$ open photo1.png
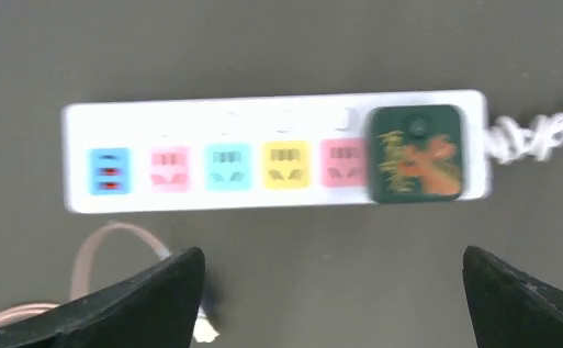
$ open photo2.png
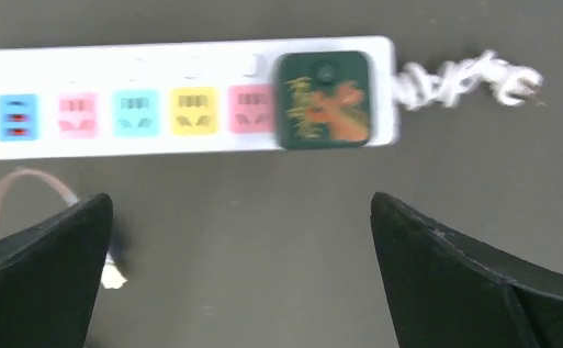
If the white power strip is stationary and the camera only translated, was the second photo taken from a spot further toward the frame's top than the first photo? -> no
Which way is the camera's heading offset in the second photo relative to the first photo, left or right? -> right
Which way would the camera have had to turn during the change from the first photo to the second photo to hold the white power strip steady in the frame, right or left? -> left
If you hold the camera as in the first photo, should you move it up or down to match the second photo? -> down
